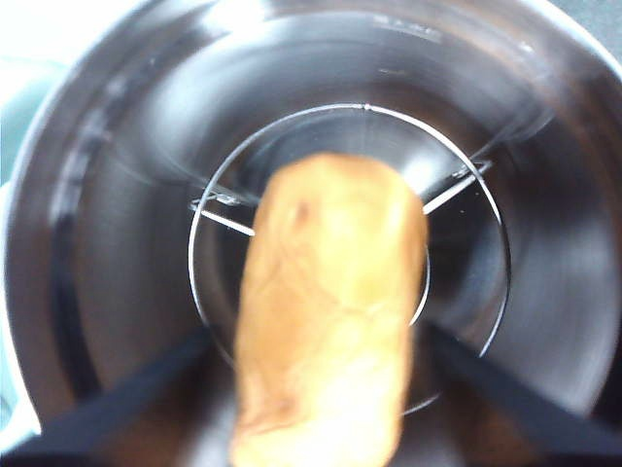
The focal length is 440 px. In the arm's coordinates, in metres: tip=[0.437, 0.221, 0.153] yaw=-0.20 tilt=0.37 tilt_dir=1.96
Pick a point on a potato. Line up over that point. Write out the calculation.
Potato: pixel (328, 322)
Going straight down, the gripper lands at: (322, 337)
Error right in the image ~ 0.007 m
Error up in the image ~ 0.012 m
Image right, in the arm's axes = (cos(yaw), sin(yaw)) = (cos(-0.20), sin(-0.20)) = (0.980, -0.199)
Image up, in the arm's axes = (-sin(yaw), cos(yaw)) = (0.199, 0.980)
Move = error right * image right + error up * image up = 0.007 * (0.980, -0.199) + 0.012 * (0.199, 0.980) = (0.009, 0.010) m
Target = tip + move = (0.437, 0.221) + (0.009, 0.010) = (0.446, 0.231) m
Distance to move = sqrt(0.009**2 + 0.010**2) = 0.013 m
Lined up before moving (within 0.02 m)? 0.013 < 0.02, so yes
